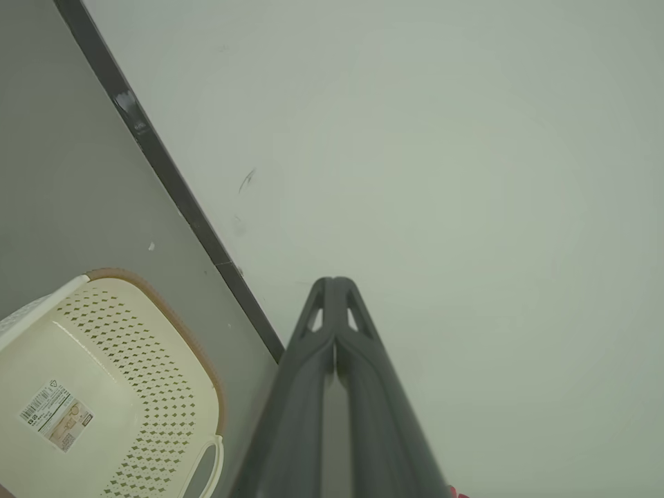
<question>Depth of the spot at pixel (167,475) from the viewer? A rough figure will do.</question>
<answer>43 cm</answer>
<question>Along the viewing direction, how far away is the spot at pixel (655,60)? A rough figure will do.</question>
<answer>39 cm</answer>
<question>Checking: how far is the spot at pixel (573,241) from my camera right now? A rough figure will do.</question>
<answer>55 cm</answer>
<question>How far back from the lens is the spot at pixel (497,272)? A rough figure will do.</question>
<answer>62 cm</answer>
